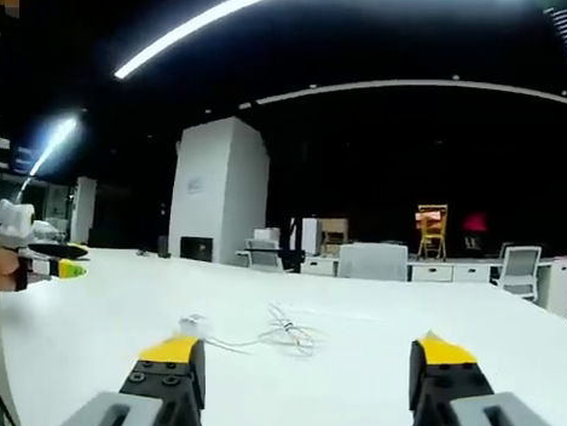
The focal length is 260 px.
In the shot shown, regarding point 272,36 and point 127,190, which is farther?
point 127,190

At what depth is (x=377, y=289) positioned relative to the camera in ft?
2.72

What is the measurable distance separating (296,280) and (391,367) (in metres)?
0.79

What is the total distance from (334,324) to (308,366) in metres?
0.19

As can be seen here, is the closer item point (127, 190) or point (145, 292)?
point (145, 292)

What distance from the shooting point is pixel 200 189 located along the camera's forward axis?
3.25 meters

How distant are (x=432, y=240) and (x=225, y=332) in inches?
112.71

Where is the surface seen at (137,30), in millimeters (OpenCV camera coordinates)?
(-1460, -1748, 1695)

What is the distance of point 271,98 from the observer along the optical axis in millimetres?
2938

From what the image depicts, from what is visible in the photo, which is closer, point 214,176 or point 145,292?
point 145,292

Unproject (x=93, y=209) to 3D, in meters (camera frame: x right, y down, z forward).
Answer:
(-3.980, -0.083, 4.263)

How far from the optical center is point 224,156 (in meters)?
3.18

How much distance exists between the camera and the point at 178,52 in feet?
7.01

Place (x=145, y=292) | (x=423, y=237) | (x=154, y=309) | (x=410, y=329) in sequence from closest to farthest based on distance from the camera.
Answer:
(x=410, y=329), (x=154, y=309), (x=145, y=292), (x=423, y=237)

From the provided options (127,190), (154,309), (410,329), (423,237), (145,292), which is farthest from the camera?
(127,190)

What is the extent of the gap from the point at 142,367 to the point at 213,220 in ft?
10.36

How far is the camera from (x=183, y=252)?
298.1 cm

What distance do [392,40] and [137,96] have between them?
309.9cm

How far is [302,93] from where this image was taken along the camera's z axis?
2727mm

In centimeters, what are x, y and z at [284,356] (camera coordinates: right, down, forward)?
(-0.2, 20.0, 31.8)

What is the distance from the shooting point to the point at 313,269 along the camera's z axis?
2.60 metres

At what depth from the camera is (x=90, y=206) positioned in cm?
411.6

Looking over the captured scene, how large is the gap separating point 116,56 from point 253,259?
2.86 metres
